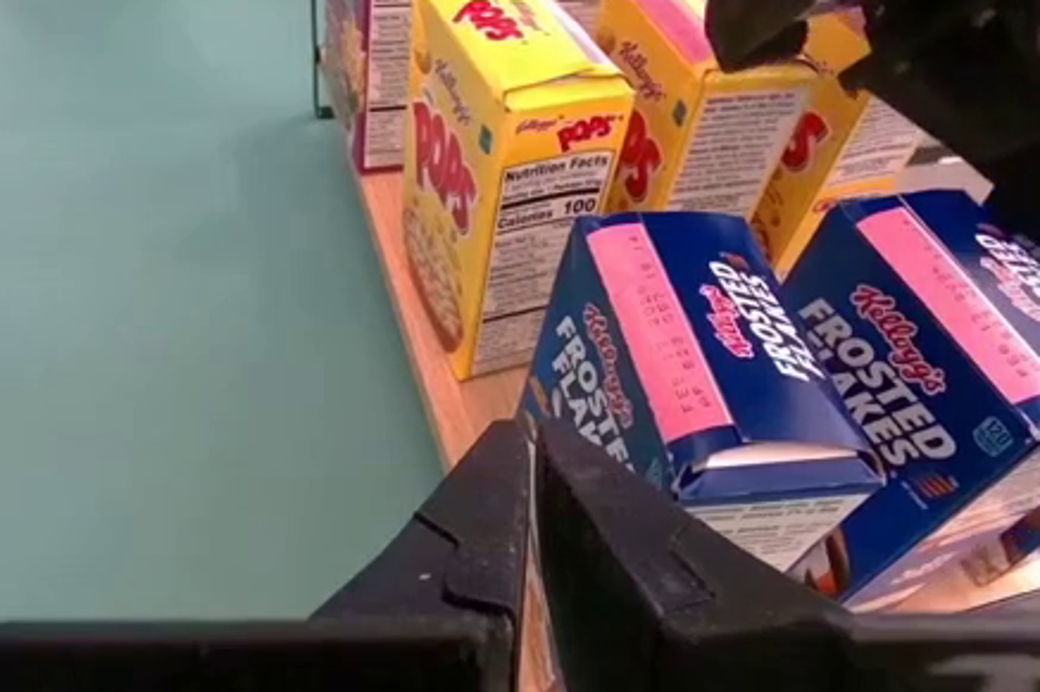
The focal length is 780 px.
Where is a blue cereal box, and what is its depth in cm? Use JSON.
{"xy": [679, 372], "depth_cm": 14.2}
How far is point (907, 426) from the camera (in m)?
0.175
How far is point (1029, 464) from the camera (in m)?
0.158
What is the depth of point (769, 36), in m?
0.177
